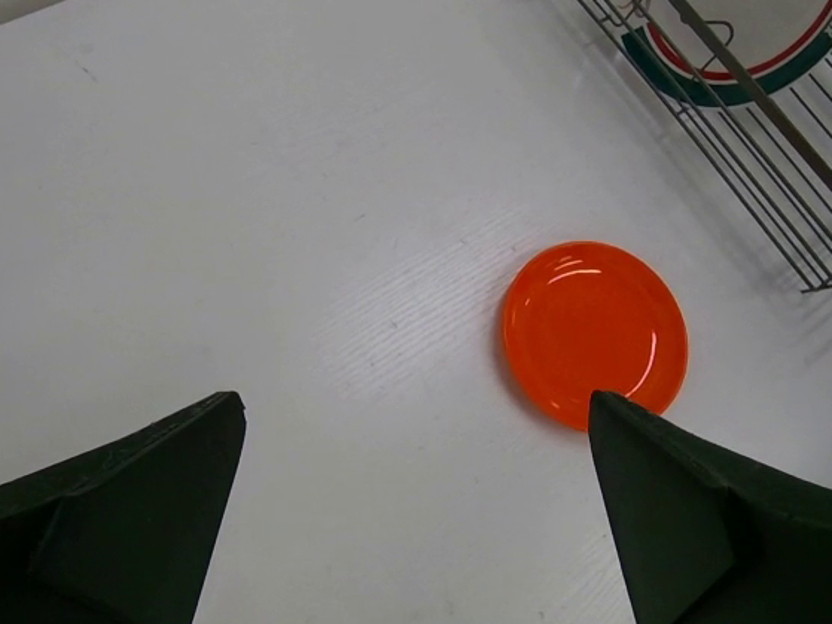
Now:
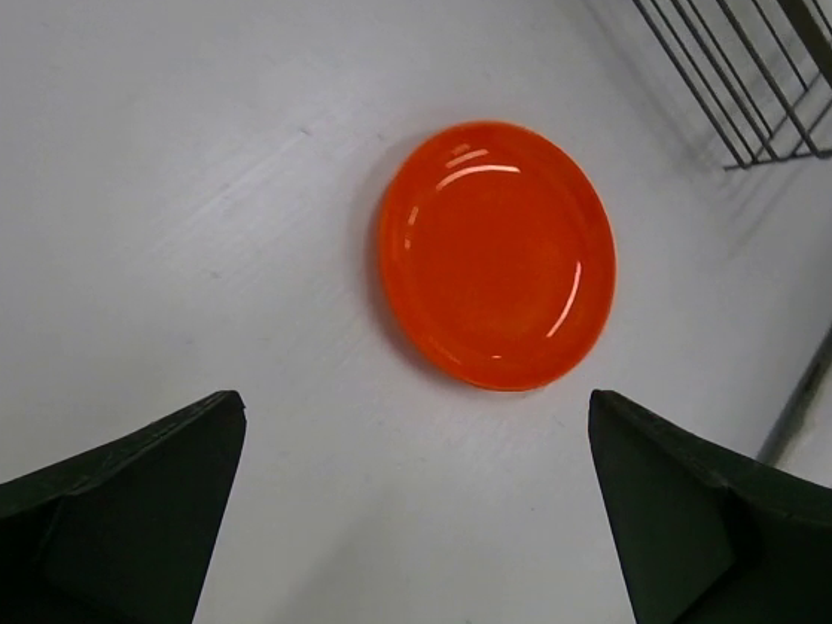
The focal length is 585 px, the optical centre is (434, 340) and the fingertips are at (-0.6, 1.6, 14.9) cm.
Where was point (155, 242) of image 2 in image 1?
[362, 299]
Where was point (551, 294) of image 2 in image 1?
[632, 363]
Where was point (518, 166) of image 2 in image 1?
[608, 271]
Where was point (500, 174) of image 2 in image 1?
[594, 276]
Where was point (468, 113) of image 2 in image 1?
[577, 237]
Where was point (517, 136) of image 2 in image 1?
[607, 251]
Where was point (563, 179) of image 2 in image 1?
[641, 281]
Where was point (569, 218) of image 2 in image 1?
[648, 309]
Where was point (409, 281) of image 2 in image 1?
[522, 343]
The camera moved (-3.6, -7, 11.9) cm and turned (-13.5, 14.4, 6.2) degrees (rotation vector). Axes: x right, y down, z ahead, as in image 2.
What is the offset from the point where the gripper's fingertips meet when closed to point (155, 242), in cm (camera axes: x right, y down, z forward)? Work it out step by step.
Match in image 1: (362, 299)
Lens distortion: small
Corrected for the turn = (362, 299) rotated by (13.5, -14.4, -6.2) degrees = (184, 165)
Parallax in y = 165 - 242 = -77 px
Pixels from centre = 165 - 340 = -175 px
Depth = (focal length · move down - pixels from centre · move ahead) / parallax = (585 · (-7) - (-175) · 11.9) / (-77) = (-4095 - (-2082.5)) / (-77) = -2012.5 / (-77) = 26.1 cm
Right of the camera = (x - centre x) · depth / focal length = (155 - 434) · 26.1 / 585 = -12.4 cm
Down from the camera = (y - centre y) · depth / focal length = (242 - 340) · 26.1 / 585 = -4.4 cm
Offset = (right, down, depth) - fingertips = (-12.4, -4.4, 26.1) - (-0.6, 1.6, 14.9) = (-11.8, -6.0, 11.2) cm
Between the fingers? no
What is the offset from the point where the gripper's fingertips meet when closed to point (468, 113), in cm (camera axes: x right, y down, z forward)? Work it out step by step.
Match in image 1: (577, 237)
Lens distortion: small
Corrected for the turn = (577, 237) rotated by (13.5, -14.4, -6.2) degrees = (412, 83)
Parallax in x = 412 - 468 = -56 px
Pixels from centre = 412 - 434 = -22 px
Depth = (focal length · move right - pixels from centre · move ahead) / parallax = (585 · (-3.6) - (-22) · 11.9) / (-56) = (-2106 - (-261.8)) / (-56) = -1844.2 / (-56) = 32.9 cm
Right of the camera = (x - centre x) · depth / focal length = (468 - 434) · 32.9 / 585 = 1.9 cm
Down from the camera = (y - centre y) · depth / focal length = (113 - 340) · 32.9 / 585 = -12.8 cm
Offset = (right, down, depth) - fingertips = (1.9, -12.8, 32.9) - (-0.6, 1.6, 14.9) = (2.5, -14.4, 18.0) cm
Between the fingers? no
